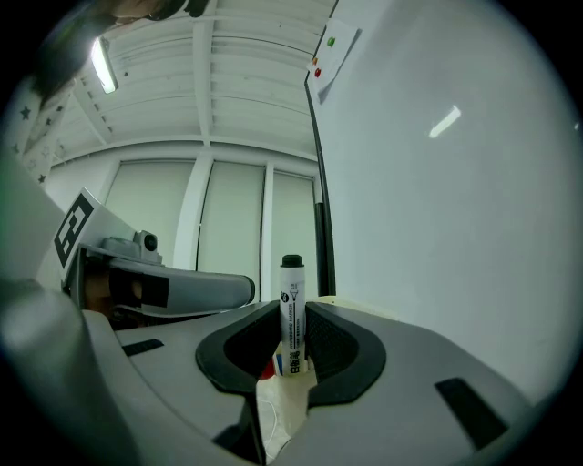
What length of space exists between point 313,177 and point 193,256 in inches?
78.79

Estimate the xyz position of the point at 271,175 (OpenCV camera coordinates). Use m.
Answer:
(-0.282, -0.775, 1.803)

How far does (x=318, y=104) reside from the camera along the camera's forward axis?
0.909 feet

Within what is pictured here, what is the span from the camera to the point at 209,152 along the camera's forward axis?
152.6 cm

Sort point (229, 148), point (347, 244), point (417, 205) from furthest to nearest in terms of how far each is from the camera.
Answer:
point (229, 148) > point (347, 244) > point (417, 205)

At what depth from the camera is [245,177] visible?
1764mm

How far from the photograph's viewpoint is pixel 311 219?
1.975 m

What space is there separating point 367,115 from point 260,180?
186.0cm

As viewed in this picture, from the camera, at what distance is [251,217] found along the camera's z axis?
67.01 inches

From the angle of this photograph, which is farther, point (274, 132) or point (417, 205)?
point (274, 132)

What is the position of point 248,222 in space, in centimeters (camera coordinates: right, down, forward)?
(-55.4, -11.2, 167.7)

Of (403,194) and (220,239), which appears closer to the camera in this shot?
(403,194)

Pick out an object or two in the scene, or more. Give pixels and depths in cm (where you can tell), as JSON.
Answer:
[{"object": "marker", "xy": [290, 289], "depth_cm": 9.4}, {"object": "whiteboard", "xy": [438, 227]}]

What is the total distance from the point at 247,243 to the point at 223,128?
1.578 meters

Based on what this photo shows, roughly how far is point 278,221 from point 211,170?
116.3cm

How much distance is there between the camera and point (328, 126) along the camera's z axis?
0.776 feet

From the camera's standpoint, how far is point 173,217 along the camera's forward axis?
1.383 m

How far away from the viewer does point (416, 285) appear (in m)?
0.088
